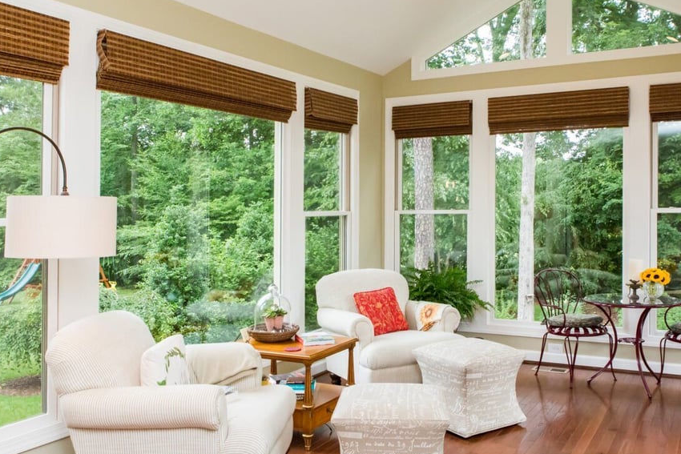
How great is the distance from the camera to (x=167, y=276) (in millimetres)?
4129

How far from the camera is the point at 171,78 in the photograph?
3.97m

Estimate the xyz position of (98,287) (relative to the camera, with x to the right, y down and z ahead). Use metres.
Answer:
(-1.30, 0.33, 3.61)

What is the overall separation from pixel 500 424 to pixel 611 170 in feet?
8.14

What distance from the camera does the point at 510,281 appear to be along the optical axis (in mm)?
5773

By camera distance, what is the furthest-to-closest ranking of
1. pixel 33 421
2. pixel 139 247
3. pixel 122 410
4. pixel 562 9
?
pixel 562 9
pixel 139 247
pixel 33 421
pixel 122 410

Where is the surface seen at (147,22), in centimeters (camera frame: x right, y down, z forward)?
(-113, -120, 388)

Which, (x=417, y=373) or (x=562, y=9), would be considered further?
(x=562, y=9)

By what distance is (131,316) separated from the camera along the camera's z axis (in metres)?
3.35

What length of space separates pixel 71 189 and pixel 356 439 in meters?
1.93

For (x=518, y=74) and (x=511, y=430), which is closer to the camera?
(x=511, y=430)

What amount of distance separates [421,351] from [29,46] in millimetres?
2814

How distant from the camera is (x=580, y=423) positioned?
4079mm

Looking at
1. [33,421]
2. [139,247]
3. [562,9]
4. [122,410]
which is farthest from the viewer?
[562,9]

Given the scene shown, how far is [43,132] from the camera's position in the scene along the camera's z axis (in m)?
3.39

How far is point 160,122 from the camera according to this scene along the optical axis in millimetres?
4035

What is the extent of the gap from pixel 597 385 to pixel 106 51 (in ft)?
13.5

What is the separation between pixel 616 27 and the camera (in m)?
5.23

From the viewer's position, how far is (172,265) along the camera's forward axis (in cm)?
416

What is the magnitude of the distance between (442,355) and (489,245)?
6.59 ft

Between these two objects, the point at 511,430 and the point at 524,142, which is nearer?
the point at 511,430

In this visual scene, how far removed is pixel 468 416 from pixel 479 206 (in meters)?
2.45

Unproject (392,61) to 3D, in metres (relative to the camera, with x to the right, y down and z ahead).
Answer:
(0.49, -1.56, 6.08)
